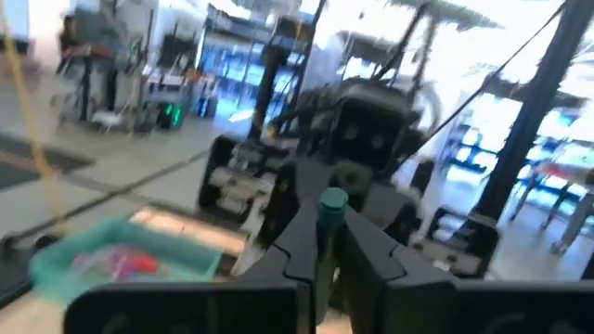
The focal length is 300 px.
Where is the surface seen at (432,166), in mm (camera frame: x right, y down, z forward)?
(1040, -26, 2346)

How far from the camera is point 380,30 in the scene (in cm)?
387.9

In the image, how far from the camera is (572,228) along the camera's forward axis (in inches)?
153.76

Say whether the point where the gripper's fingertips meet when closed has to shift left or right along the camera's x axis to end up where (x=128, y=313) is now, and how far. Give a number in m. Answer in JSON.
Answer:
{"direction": "left", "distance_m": 0.031}

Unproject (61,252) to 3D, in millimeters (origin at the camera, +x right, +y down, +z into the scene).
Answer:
(-400, 140, 500)

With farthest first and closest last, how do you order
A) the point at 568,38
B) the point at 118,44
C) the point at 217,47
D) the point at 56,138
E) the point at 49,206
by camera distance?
the point at 217,47
the point at 118,44
the point at 56,138
the point at 49,206
the point at 568,38

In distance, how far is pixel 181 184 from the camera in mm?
3233

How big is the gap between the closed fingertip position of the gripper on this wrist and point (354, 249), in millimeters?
32

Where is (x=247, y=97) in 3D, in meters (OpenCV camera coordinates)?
(-0.884, -1.224, 5.108)

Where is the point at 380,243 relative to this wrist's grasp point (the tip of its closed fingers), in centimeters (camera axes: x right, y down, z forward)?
(1.0, -0.1, -3.4)

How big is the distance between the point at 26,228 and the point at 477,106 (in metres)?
4.739

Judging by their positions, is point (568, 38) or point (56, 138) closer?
point (568, 38)

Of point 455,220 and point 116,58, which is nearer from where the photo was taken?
point 455,220

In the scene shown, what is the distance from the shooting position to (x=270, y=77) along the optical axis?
1.102m

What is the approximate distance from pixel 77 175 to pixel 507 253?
4614 mm

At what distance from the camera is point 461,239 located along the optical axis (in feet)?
0.664

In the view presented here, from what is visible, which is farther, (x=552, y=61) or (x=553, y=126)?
(x=553, y=126)

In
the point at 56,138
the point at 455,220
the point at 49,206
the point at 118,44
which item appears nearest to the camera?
the point at 455,220

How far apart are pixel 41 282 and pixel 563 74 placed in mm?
876

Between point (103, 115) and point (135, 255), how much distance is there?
4459 millimetres

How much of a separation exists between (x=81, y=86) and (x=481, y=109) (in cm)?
532.8

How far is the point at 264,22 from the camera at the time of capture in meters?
4.795

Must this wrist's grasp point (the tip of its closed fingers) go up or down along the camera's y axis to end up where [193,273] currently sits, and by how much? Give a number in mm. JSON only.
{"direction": "down", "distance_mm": 194}

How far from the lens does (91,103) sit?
4126 millimetres

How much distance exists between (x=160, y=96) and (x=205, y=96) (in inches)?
28.61

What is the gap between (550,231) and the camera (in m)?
4.725

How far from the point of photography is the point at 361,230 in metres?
0.084
